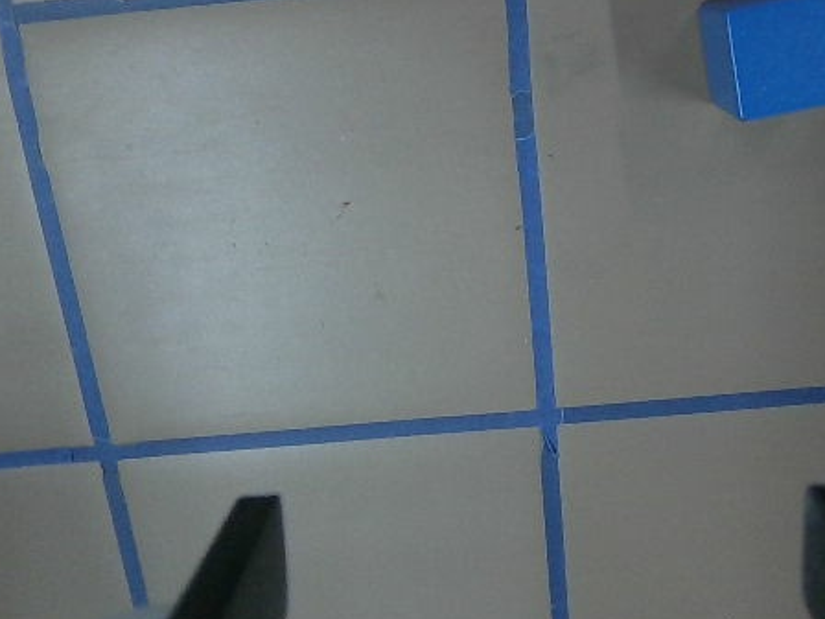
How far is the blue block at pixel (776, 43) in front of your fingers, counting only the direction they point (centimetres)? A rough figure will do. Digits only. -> 21
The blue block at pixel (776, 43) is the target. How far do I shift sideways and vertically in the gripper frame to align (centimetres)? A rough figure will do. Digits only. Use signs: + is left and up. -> (-11, 10)
